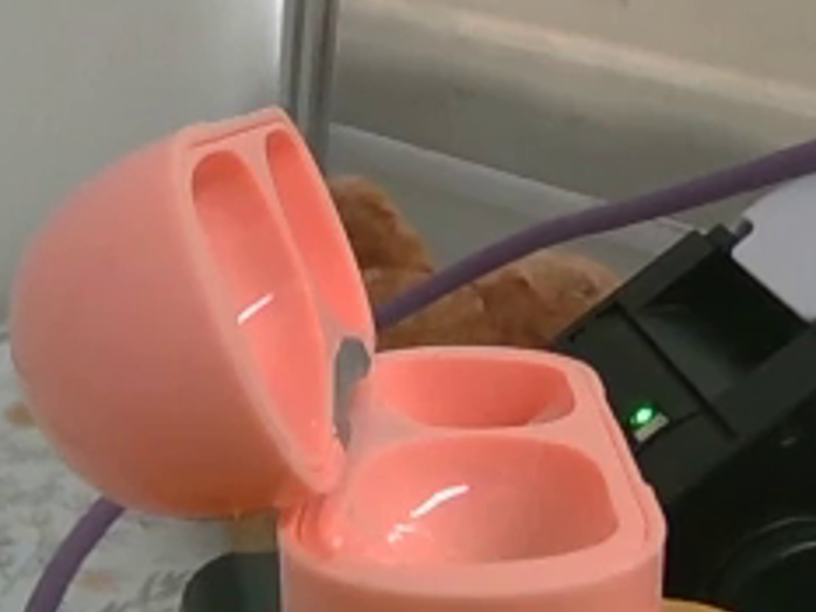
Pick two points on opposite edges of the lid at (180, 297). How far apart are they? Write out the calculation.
Real size ≈ 2.0 cm
Edges: (133, 155), (252, 510)
Apparent size = sqrt((252 - 133)^2 + (510 - 155)^2) = 374 px
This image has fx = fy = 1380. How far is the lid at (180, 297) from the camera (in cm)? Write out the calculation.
Distance from the camera = focal length * real size / apparent size = 1380 * 2.0 / 374 = 7.4 cm
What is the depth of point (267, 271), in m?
0.092
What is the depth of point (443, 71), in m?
1.066
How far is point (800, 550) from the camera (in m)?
0.247
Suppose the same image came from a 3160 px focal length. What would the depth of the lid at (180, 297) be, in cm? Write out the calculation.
Distance from the camera = focal length * real size / apparent size = 3160 * 2.0 / 374 = 16.9 cm
